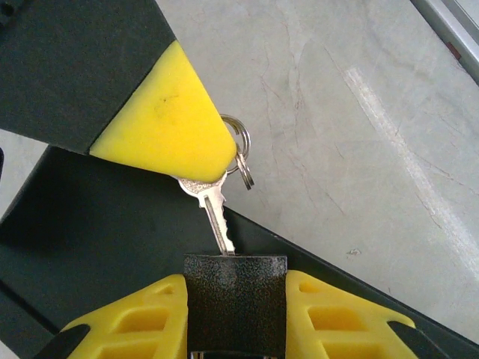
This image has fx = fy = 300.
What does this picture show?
A silvery key on a metal ring lies beside a yellow wedge-shaped piece and black objects on a scuffed grey surface, with yellow gripper fingers holding a dark speckled block at the bottom.

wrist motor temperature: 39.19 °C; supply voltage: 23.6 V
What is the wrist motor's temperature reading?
39.19 °C

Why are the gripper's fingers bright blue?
They're yellow, not blue.

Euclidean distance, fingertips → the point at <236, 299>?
~0.9 cm

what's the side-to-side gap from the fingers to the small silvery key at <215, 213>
left 0.7 cm

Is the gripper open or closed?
It is closed around a dark speckled block.

